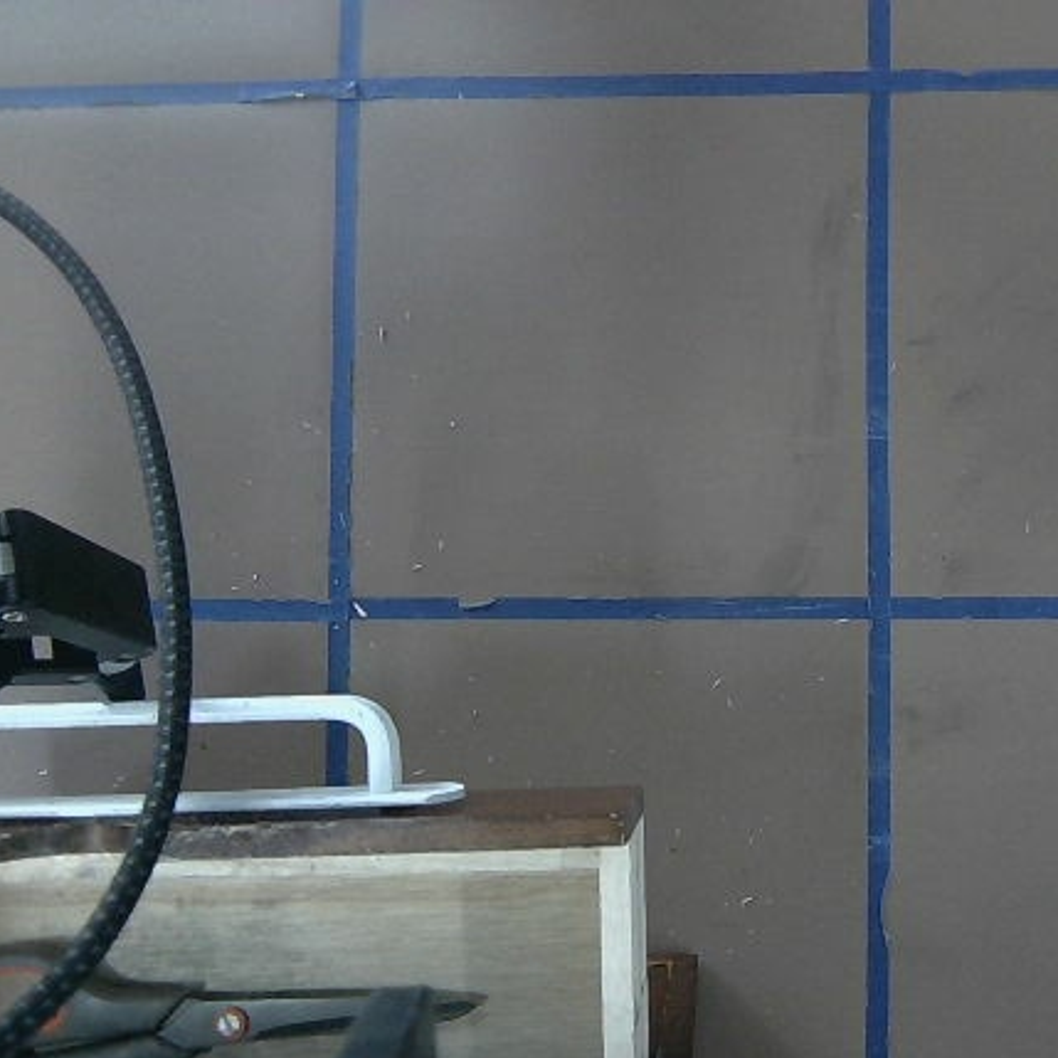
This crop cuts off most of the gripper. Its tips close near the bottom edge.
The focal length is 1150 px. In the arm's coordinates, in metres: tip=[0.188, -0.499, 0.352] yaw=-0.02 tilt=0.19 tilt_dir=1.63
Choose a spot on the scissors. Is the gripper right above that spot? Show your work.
Scissors: pixel (124, 1029)
Where the gripper would land: (741, 793)
Offset right in the picture ~ -0.206 m
Offset up in the picture ~ -0.060 m
Picture right, in the arm's axes = (cos(yaw), sin(yaw)) = (cos(-0.02), sin(-0.02)) = (1.000, -0.020)
Picture up, in the arm's axes = (-sin(yaw), cos(yaw)) = (0.020, 1.000)
Move = offset right * picture right + offset up * picture up = -0.206 * (1.000, -0.020) + (-0.060) * (0.020, 1.000) = (-0.207, -0.056) m
Target = tip + move = (0.188, -0.499) + (-0.207, -0.056) = (-0.019, -0.555) m
Distance to move = sqrt((-0.207)**2 + (-0.056)**2) = 0.214 m
Lined up (within 0.02 m)? 0.214 >= 0.02, so no
